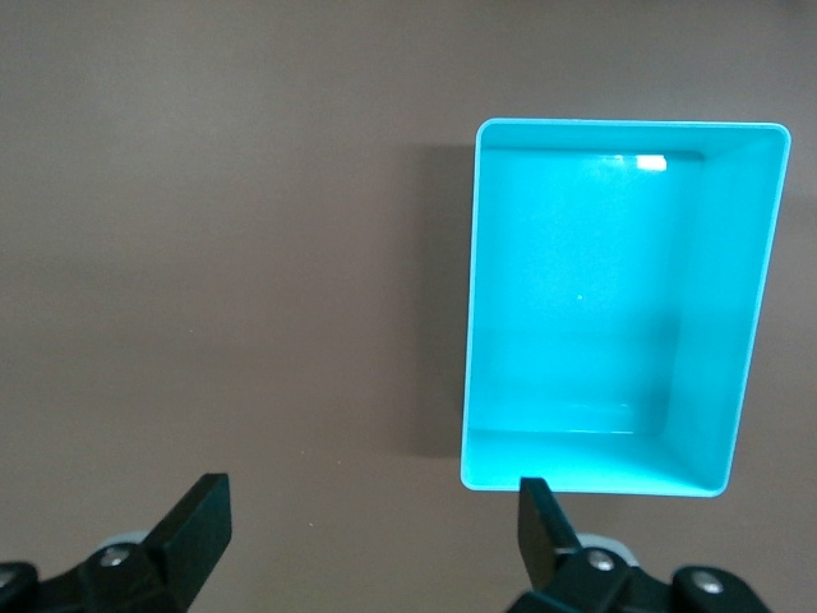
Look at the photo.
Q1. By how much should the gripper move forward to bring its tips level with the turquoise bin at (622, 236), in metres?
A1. 0.335

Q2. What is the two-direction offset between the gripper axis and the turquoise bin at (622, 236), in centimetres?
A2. right 22.3 / up 9.2

